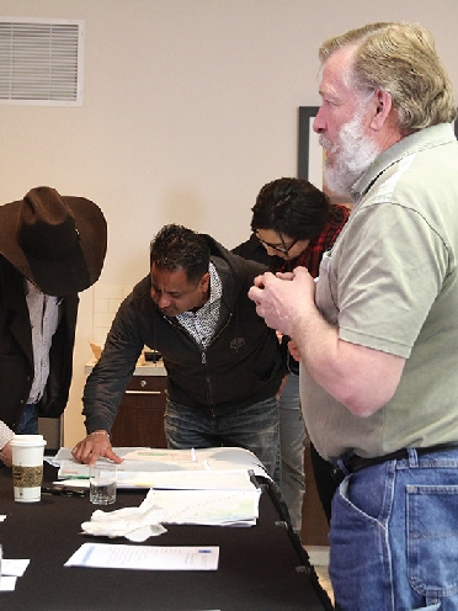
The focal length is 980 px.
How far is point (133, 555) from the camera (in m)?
1.81
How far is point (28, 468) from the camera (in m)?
2.26
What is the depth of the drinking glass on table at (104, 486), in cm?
226.4
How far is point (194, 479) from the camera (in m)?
2.45
